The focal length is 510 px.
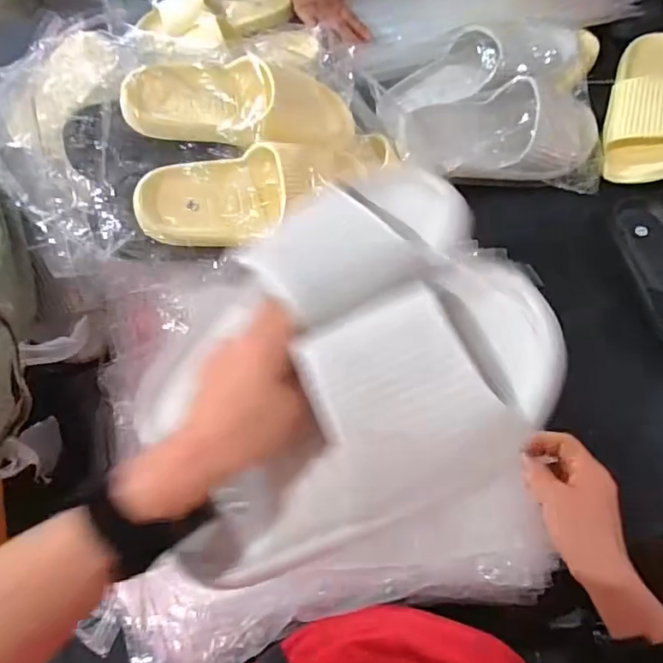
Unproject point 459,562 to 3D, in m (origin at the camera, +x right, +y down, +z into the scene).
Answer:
(0.117, 0.211, 0.468)

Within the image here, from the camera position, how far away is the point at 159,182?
50.2cm

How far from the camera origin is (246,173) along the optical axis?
52.4 cm

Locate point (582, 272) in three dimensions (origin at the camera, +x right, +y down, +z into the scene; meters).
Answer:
(0.318, -0.074, 0.647)

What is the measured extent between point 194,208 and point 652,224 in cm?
55.5

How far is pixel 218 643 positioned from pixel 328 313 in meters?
0.307

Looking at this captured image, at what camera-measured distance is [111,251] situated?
1.617 ft

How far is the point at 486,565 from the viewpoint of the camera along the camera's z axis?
1.515ft

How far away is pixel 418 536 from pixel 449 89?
0.544m

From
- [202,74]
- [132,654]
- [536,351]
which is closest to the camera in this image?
[536,351]

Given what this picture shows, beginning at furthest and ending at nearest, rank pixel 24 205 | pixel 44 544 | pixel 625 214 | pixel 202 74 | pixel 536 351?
pixel 625 214, pixel 202 74, pixel 24 205, pixel 536 351, pixel 44 544

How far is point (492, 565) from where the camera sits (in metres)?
0.461

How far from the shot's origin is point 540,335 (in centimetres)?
29.5

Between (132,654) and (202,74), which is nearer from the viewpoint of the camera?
(132,654)

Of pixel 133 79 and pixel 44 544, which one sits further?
pixel 133 79

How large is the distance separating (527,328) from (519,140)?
386mm

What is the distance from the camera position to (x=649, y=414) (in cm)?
62.0

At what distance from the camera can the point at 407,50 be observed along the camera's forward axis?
0.683 m

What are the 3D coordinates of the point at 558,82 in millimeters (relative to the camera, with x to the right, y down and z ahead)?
(280, -306, 627)

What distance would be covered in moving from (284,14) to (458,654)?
865 millimetres

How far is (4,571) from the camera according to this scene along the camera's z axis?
0.776 feet

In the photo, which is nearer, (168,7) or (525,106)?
(525,106)
